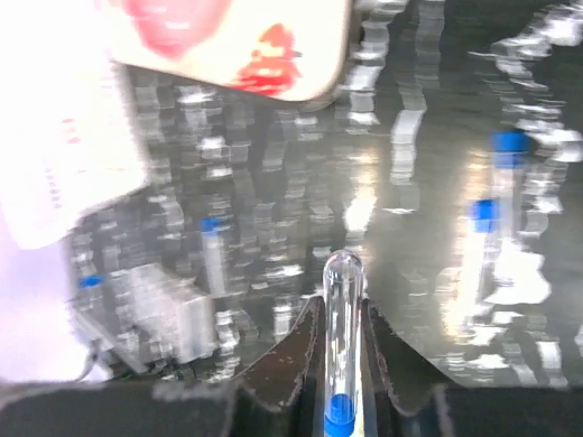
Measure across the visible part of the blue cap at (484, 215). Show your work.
Real size ≈ 1.9 cm
Endpoints: (484, 200), (484, 232)
Size in the image = 232 - 200 = 32 px
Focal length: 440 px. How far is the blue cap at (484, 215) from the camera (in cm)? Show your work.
Depth = focal length × real size / size in the image = 440 × 1.9 / 32 = 26.1 cm
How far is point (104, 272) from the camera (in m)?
0.715
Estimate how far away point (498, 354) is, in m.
0.275
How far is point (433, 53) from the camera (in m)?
0.256
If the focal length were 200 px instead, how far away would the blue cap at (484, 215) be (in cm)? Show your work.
Depth = focal length × real size / size in the image = 200 × 1.9 / 32 = 11.9 cm
